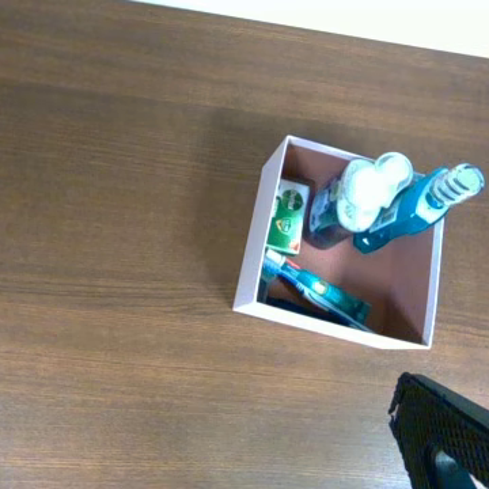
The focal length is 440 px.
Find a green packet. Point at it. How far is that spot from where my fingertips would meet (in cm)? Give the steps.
Where the fingertips would meet: pixel (185, 401), depth ≈ 9.5 cm
Green packet: pixel (291, 196), depth ≈ 53.6 cm
Ahead = object depth - fingertip depth = 53.6 - 9.5 = 44.1 cm
Right of the fingertips ≈ 12.4 cm
Down from the fingertips ≈ -9.4 cm
Straight-line distance = √(ahead² + right² + down²) = √(44.1² + 12.4² + (-9.4)²) = 46.8 cm
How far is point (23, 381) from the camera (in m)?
0.48
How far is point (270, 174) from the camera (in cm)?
50.6
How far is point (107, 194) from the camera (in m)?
0.54
